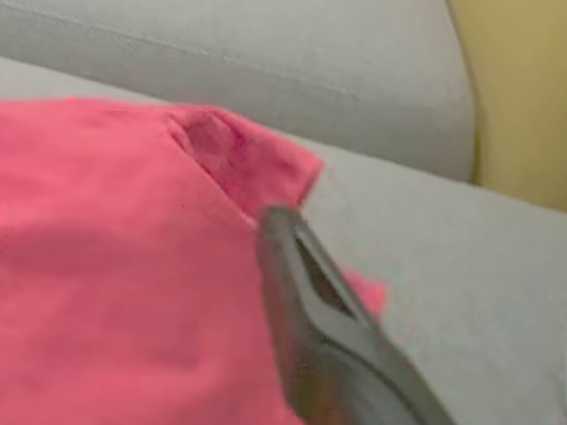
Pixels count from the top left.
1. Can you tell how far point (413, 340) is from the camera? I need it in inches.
11 in from the camera.
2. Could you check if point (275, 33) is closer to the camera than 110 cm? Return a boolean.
True
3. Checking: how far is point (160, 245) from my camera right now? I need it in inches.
Its depth is about 7 in.
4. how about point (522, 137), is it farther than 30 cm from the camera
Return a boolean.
True
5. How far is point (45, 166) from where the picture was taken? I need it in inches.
Maybe 8 in.
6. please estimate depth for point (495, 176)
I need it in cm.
Roughly 60 cm.
